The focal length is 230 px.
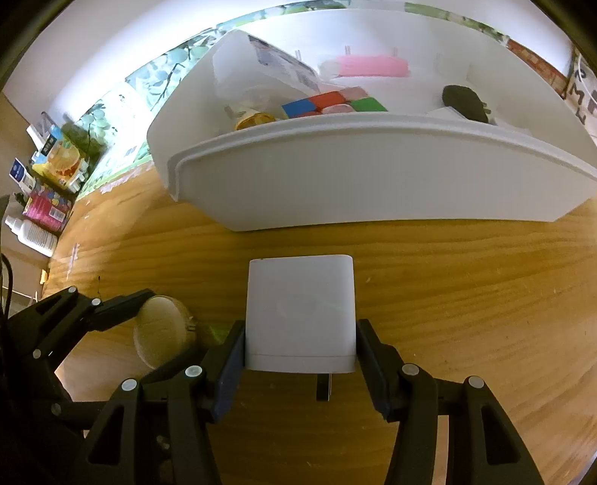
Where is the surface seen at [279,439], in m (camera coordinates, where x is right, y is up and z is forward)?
(-0.012, -0.114, 0.100)

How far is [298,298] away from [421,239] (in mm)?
88

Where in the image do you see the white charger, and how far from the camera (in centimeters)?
(299, 313), 10.0 centimeters

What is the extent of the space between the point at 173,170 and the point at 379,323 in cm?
12.7

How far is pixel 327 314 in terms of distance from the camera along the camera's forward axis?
98 millimetres

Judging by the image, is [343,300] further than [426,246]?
No

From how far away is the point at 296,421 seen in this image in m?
0.104

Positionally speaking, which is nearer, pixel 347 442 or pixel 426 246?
pixel 347 442

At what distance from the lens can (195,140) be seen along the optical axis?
131 millimetres

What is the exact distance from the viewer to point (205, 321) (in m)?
0.139

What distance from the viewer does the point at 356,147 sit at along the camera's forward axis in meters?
0.077

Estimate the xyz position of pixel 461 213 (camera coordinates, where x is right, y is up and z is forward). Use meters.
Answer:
(0.101, 0.020, 0.120)

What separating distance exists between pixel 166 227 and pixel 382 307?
179 millimetres

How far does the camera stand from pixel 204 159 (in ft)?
0.262

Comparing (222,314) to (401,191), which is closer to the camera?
(401,191)

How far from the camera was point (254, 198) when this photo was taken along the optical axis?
0.113 metres

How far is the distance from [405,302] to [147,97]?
40.0 centimetres

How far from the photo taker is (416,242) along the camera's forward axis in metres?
0.133
